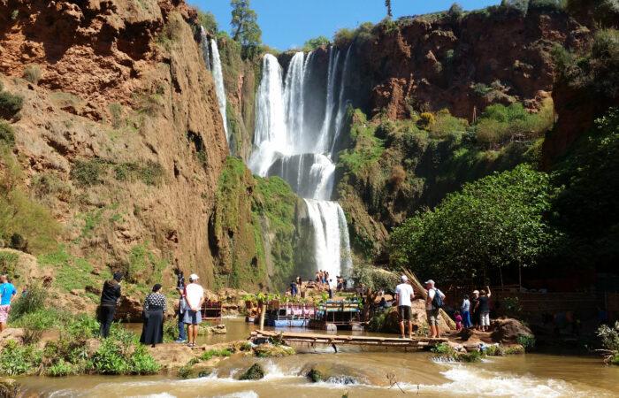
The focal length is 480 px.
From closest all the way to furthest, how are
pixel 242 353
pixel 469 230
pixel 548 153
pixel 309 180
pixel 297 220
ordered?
1. pixel 242 353
2. pixel 469 230
3. pixel 548 153
4. pixel 297 220
5. pixel 309 180

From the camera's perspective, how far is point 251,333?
1311 cm

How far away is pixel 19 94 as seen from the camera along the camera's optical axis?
23141mm

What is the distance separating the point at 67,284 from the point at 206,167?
58.2 feet

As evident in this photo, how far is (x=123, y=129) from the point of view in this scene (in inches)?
1078

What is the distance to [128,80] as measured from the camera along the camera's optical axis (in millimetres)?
28906

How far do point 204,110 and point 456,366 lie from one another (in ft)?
97.5

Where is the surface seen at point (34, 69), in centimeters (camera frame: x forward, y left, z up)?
(2548, 1451, 684)

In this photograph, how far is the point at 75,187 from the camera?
2359 centimetres

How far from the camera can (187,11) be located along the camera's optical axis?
3984 centimetres

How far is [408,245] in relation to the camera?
92.7 ft

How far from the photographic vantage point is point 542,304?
19.5m

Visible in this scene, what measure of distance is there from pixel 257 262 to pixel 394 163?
23.9 meters

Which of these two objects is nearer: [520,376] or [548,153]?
[520,376]

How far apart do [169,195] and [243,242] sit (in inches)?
459

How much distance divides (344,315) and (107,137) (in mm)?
15788

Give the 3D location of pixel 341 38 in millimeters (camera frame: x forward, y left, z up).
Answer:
(72312, -4839, 24060)

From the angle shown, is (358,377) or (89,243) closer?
(358,377)

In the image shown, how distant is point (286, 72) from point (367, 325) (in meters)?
56.4

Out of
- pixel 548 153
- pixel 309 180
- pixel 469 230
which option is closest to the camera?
pixel 469 230

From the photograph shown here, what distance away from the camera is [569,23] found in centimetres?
5772

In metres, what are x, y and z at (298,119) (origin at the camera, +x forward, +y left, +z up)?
(71.19, 1.63, 11.68)

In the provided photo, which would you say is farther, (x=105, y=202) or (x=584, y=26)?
(x=584, y=26)
